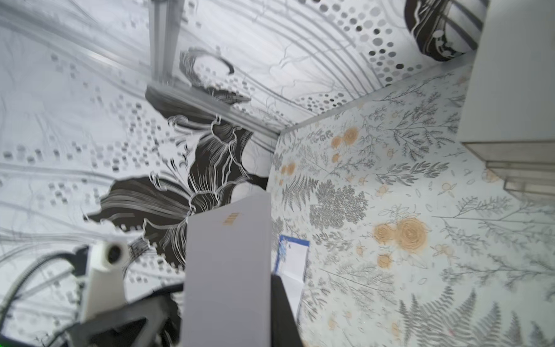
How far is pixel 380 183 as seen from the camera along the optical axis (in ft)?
1.224

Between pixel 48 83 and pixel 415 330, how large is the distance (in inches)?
34.63

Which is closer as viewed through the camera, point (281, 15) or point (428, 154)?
point (428, 154)

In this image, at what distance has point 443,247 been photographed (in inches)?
10.92

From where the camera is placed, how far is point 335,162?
48.0 centimetres

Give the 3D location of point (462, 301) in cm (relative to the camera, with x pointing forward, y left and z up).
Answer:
(25.0, -21.0, -13.6)

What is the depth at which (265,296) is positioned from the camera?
7.7cm

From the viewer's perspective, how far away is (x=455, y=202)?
0.916ft

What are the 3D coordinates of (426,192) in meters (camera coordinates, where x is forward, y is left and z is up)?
(0.310, -0.213, -0.025)

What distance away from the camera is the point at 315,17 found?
339 mm

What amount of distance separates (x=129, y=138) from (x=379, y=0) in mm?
651

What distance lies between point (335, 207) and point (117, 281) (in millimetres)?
374

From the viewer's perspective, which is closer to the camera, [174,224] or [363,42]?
[363,42]

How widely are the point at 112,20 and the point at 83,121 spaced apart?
10.19 inches

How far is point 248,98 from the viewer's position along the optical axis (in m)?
0.632

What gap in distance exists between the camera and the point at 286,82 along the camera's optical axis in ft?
1.682

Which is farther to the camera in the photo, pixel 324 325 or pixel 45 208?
pixel 45 208
